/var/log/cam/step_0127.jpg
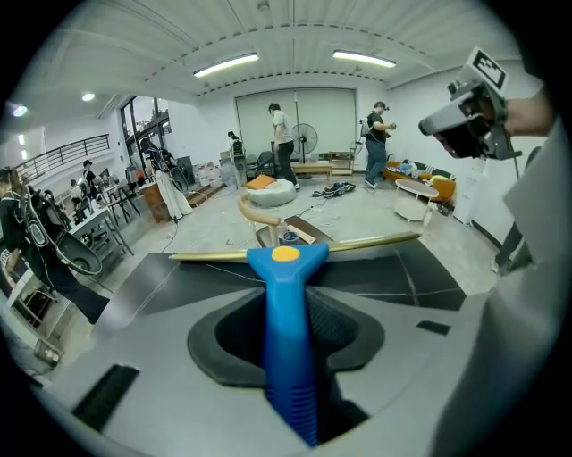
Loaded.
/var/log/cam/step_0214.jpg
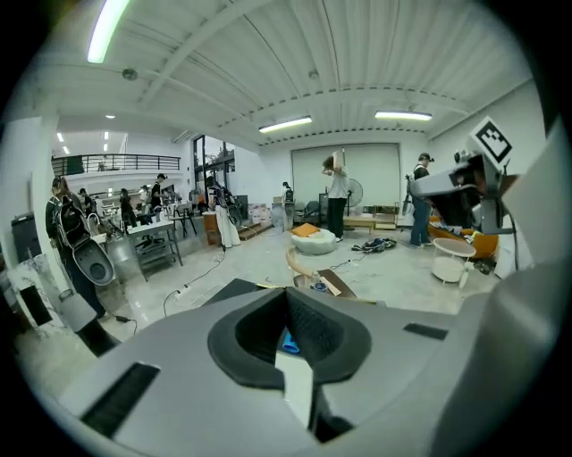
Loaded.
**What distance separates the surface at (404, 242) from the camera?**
Approximately 2.33 m.

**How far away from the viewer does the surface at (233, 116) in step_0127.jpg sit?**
It's about 3.13 m away.

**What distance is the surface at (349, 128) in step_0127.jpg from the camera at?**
3.32 m.

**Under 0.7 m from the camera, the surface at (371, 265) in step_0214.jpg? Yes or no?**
No

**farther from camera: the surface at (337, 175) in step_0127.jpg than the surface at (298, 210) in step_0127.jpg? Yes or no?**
Yes

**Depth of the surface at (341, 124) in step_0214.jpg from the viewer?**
It's roughly 3.00 m from the lens.

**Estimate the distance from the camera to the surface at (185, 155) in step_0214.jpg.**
Depth: 5.25 m.

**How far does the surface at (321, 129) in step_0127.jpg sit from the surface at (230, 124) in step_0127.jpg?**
roughly 2.69 m

